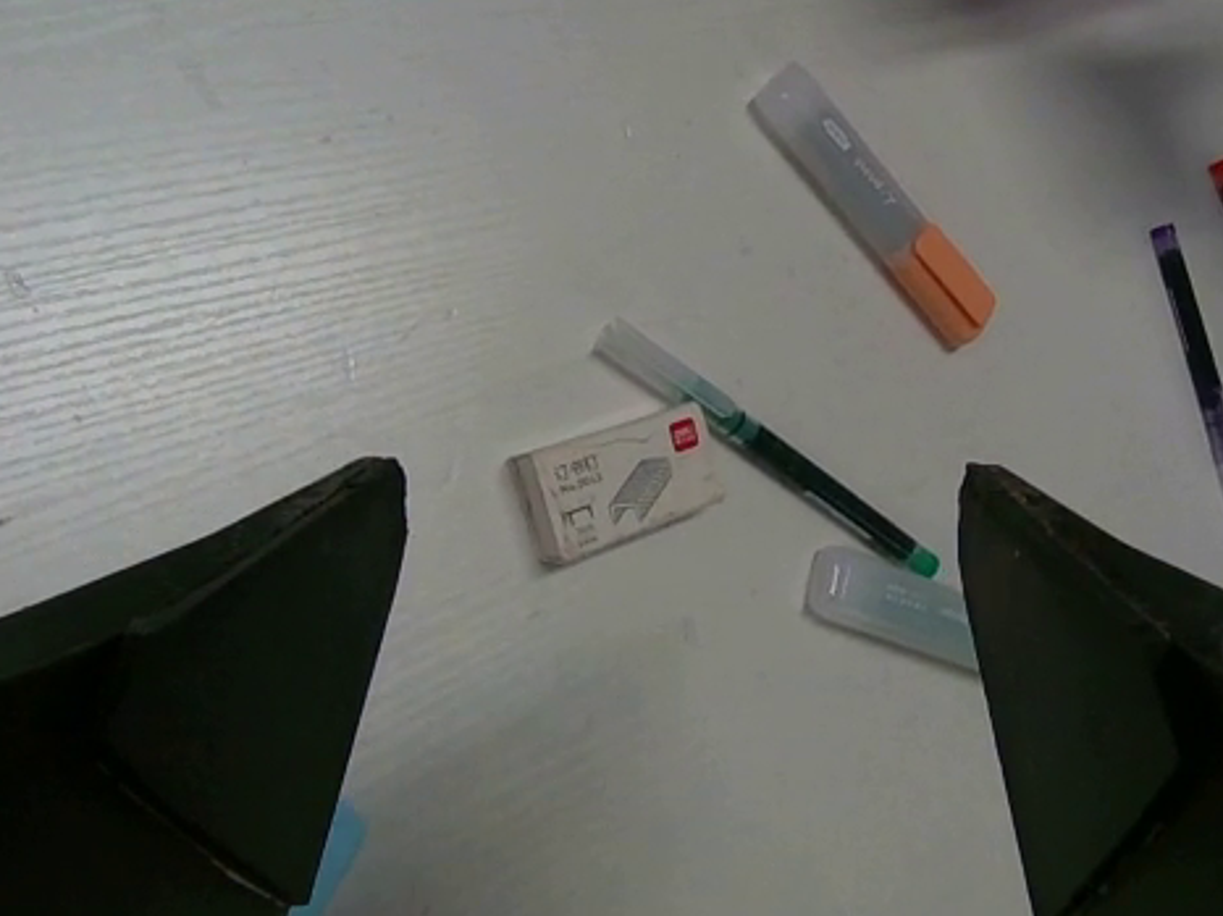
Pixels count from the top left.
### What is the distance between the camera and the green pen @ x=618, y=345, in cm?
Its depth is about 30.0 cm.

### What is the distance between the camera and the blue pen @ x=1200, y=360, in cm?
Its depth is about 46.0 cm.

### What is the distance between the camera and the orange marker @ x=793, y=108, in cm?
Its depth is about 34.5 cm.

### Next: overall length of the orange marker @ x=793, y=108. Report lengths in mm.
Probably 113 mm.

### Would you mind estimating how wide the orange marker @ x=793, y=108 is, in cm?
Looks like 2.2 cm.

